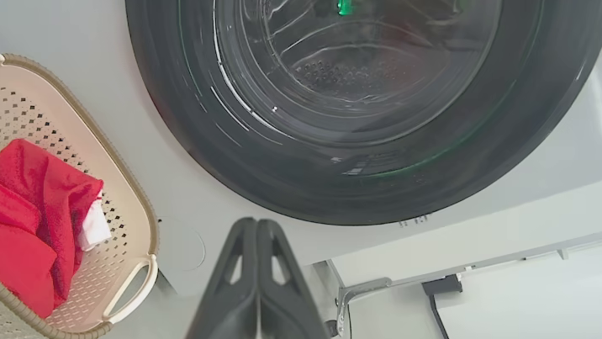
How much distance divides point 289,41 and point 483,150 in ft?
0.84

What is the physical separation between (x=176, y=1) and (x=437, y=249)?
3.908 ft

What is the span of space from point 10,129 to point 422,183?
483 mm

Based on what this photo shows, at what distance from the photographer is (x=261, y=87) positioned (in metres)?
0.52

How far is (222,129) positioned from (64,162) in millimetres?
186

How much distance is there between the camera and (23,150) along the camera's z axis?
420 millimetres

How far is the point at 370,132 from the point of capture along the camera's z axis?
519 millimetres

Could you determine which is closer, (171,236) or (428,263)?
(171,236)

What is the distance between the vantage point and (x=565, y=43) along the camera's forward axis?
0.43 m

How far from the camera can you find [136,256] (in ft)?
1.59

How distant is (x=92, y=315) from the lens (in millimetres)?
399

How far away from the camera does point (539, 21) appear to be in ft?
1.43

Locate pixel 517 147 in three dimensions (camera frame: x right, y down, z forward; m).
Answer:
(0.231, -0.023, 0.467)

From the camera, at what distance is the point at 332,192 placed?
0.52 m

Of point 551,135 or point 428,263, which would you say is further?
point 428,263

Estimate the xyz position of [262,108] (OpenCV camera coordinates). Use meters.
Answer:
(-0.048, -0.077, 0.517)

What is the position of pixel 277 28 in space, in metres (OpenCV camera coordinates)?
(-0.028, -0.170, 0.502)

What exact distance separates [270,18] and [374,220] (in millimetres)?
277

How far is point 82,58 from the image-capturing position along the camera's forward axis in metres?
0.48

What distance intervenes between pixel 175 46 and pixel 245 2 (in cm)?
10.1

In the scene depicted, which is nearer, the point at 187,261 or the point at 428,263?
the point at 187,261
